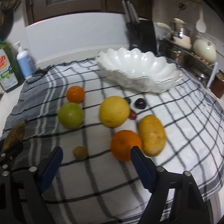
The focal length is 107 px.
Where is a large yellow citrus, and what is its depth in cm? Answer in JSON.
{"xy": [114, 111], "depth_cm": 16.9}
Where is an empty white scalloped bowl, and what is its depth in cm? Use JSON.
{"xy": [137, 68], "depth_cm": 36.0}
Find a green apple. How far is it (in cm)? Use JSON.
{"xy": [70, 115], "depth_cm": 17.9}
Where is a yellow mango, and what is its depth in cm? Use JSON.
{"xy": [152, 135], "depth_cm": 15.0}
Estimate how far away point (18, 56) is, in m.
0.30
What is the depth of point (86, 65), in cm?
40.0
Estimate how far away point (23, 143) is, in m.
0.18
